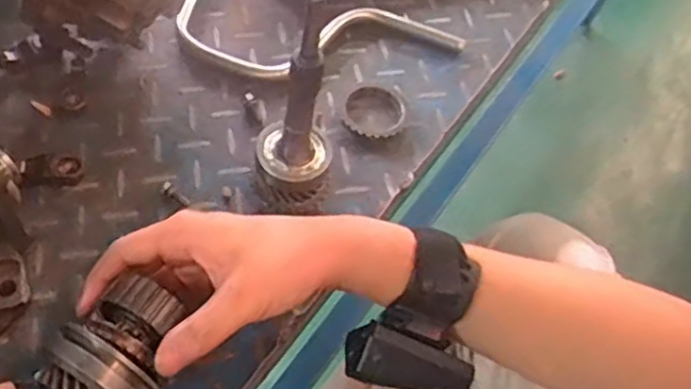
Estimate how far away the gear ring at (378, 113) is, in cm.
54.0
